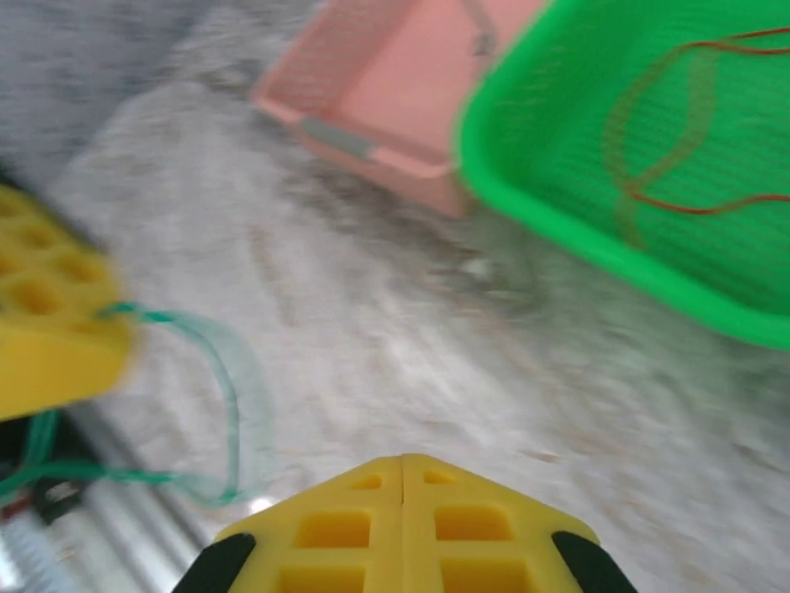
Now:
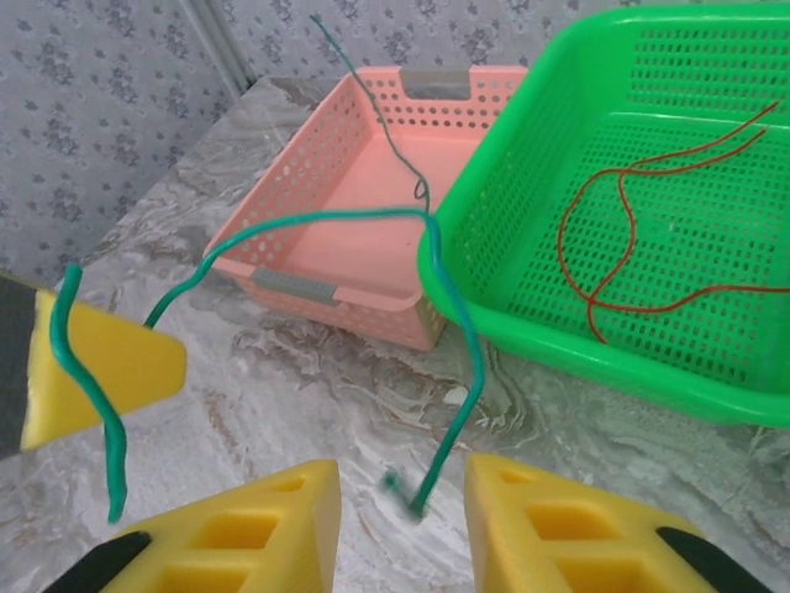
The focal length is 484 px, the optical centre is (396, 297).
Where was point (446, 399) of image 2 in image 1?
[469, 268]
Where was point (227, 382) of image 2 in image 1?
[273, 223]
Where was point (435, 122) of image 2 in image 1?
out of view
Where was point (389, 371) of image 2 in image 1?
[420, 233]
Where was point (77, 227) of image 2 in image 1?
[142, 48]
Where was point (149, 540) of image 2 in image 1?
on the gripper
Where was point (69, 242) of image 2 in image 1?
[135, 64]
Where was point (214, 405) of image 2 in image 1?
[259, 242]
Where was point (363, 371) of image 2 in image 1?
[397, 229]
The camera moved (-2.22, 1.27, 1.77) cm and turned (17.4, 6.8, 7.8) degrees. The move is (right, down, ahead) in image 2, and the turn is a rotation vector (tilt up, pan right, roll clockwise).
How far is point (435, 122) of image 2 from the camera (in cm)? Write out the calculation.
Same point in image 1: out of view, so can't triangulate
Estimated depth ≈ 54.6 cm
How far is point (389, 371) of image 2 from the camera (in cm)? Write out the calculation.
Same point in image 1: (420, 233)
Lens distortion: small
With the camera's turn undone = (420, 233) rotated by (-17.4, -6.8, -7.8) degrees = (363, 382)
Parallax in x = 363 - 389 = -26 px
Pixels from centre = 363 - 396 = -33 px
Depth = (focal length × move right - pixels from centre × move ahead) / parallax = (484 × (-2.22) - (-33) × 1.77) / (-26) = (-1074.48 - (-58.41)) / (-26) = -1016.07 / (-26) = 39.1 cm
